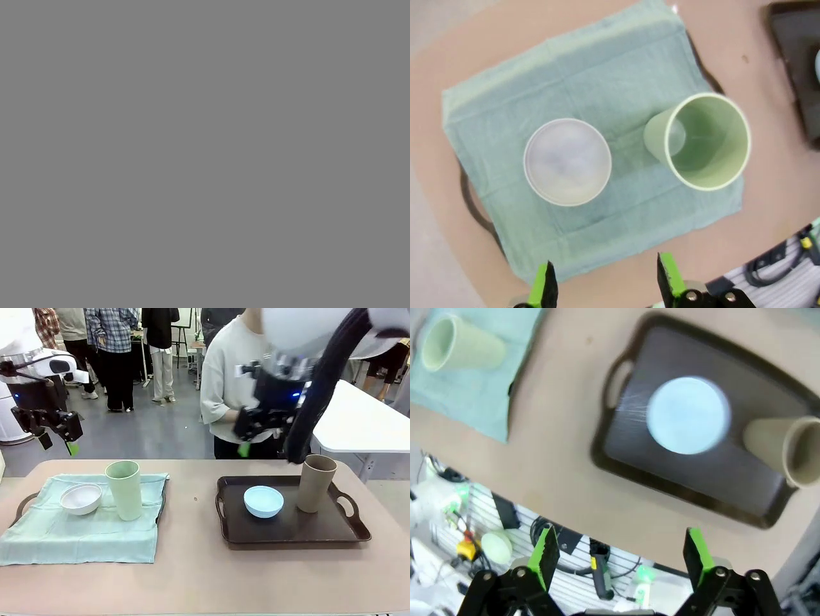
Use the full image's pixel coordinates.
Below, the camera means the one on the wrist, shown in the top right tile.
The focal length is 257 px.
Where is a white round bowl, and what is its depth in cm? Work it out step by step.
Position in the image: (568, 162)
Opposite edges: (567, 117), (567, 206)
Size in the image = 206 - 117 = 89 px
Actual size ≈ 12.4 cm
Distance from the camera = focal length · actual size / size in the image = 257 · 12.4 / 89 = 35.8 cm
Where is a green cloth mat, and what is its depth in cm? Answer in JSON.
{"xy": [579, 79], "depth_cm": 34.3}
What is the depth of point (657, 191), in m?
0.388
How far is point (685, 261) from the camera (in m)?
0.438
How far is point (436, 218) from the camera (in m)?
0.382
